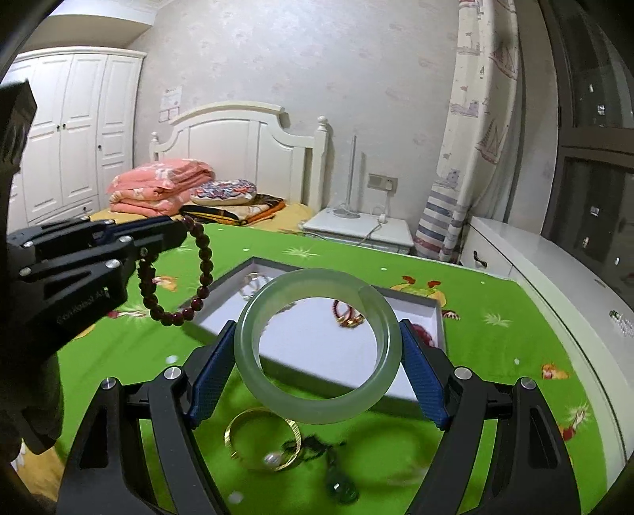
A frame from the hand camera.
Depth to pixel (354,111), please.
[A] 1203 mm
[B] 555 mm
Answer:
[A] 1203 mm
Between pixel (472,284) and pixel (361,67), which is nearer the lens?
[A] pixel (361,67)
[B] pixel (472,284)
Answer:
[B] pixel (472,284)
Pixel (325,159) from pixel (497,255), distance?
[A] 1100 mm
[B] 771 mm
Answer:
[A] 1100 mm
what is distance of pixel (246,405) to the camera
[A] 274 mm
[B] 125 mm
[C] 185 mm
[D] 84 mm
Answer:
[C] 185 mm
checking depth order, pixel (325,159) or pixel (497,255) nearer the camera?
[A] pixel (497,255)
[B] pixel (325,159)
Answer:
[A] pixel (497,255)
